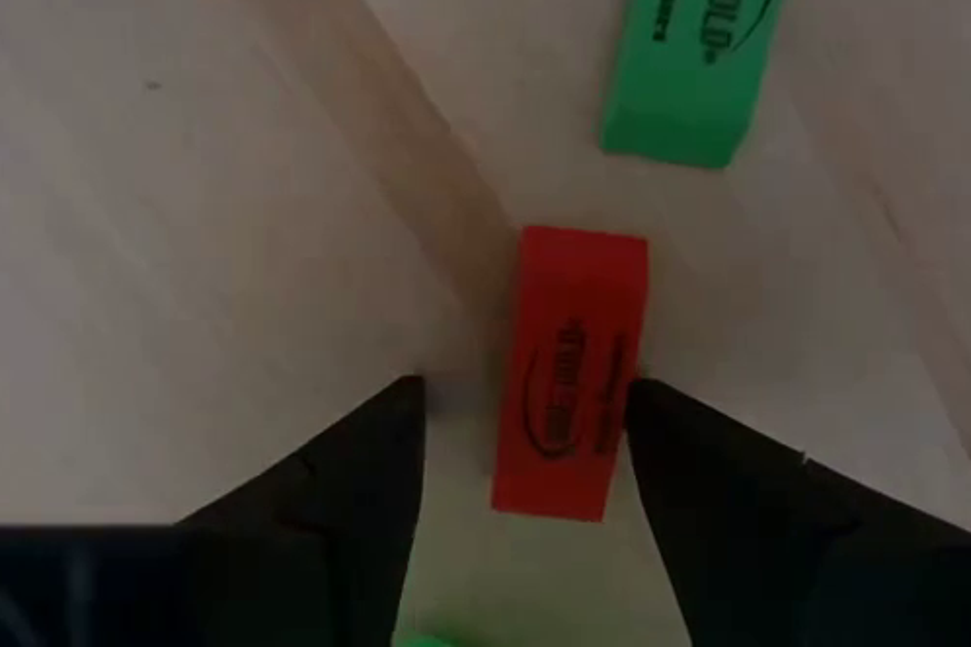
**Would the green eraser near (689,53) be cut away before the middle if you cropped the photo bit by bit from its left side?**
no

**Which side of the frame should the arm head for if it wants to avoid the green eraser near (689,53): left or right?**
left

